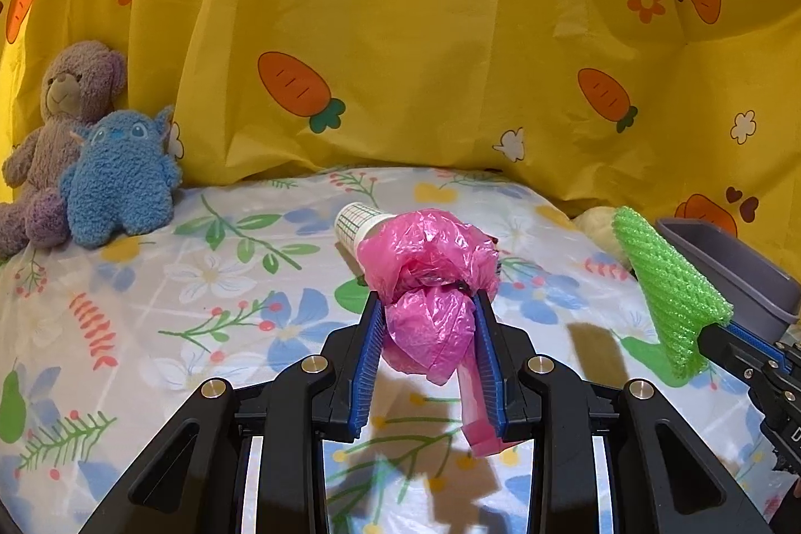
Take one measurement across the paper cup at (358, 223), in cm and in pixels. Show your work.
Real size ≈ 4.7 cm
Opposite edges: (341, 243), (372, 207)
Size in the image = √((372 − 341)² + (243 − 207)²) = 48 px
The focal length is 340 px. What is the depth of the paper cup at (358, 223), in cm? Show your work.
Depth = focal length × real size / size in the image = 340 × 4.7 / 48 = 33.3 cm
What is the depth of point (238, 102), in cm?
40.6
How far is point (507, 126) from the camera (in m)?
0.486
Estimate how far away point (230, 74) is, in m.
0.351
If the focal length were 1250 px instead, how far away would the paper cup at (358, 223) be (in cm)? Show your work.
Depth = focal length × real size / size in the image = 1250 × 4.7 / 48 = 122.4 cm
